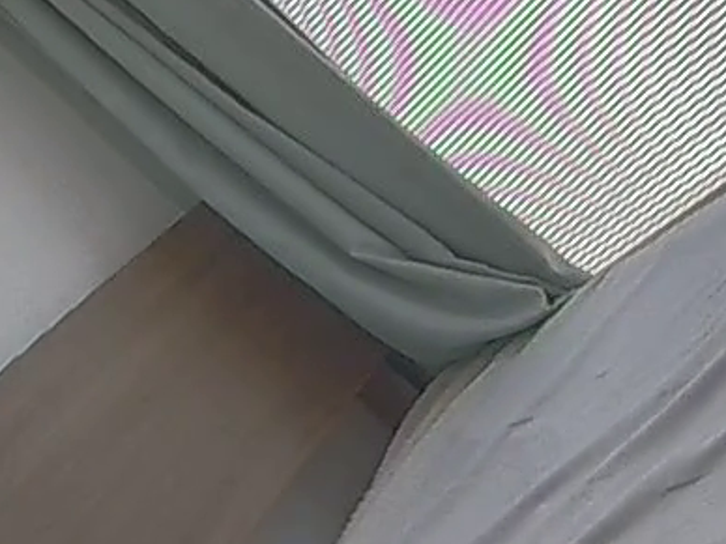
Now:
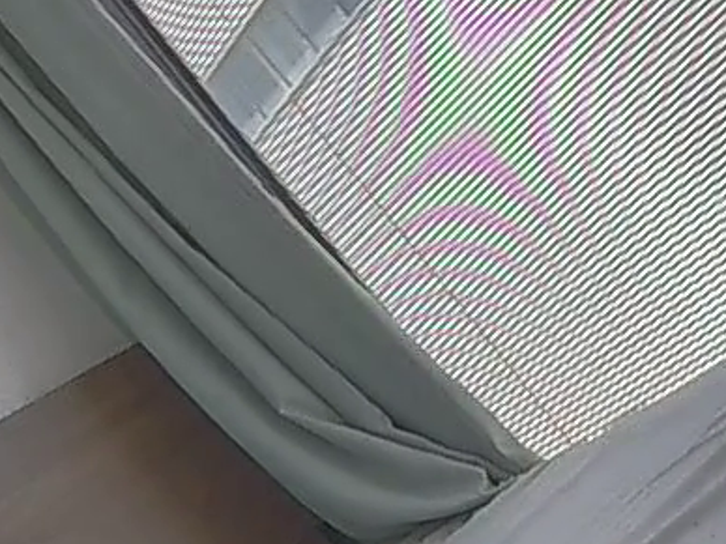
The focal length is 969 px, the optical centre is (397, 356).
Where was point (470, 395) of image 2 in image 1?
[519, 220]
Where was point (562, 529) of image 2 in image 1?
[646, 330]
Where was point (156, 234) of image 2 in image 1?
[211, 102]
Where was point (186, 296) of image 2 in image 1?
[247, 157]
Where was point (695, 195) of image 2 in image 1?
[719, 25]
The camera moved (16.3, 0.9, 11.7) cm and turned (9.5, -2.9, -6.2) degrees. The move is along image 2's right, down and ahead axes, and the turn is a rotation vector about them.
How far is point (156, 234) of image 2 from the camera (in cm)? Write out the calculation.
Same point in image 1: (211, 102)
Lens distortion: small
Without the rotation = (211, 102) rotated by (-9.5, 2.9, 6.2) degrees = (285, 254)
Shift in x = 285 − 156 = 129 px
Pixels from centre = 285 − 397 = -112 px
Depth = (focal length × move right − pixels from centre × move ahead) ÷ shift = (969 × 16.3 − (-112) × 11.7) ÷ 129 = (15794.7 − (-1310.4)) ÷ 129 = 17105.1 ÷ 129 = 132.6 cm
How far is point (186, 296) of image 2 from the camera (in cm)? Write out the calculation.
Same point in image 1: (247, 157)
Lens distortion: small
Without the rotation = (247, 157) rotated by (-9.5, 2.9, 6.2) degrees = (313, 309)
Shift in x = 313 − 186 = 127 px
Pixels from centre = 313 − 397 = -84 px
Depth = (focal length × move right − pixels from centre × move ahead) ÷ shift = (969 × 16.3 − (-84) × 11.7) ÷ 127 = (15794.7 − (-982.8)) ÷ 127 = 16777.5 ÷ 127 = 132.1 cm
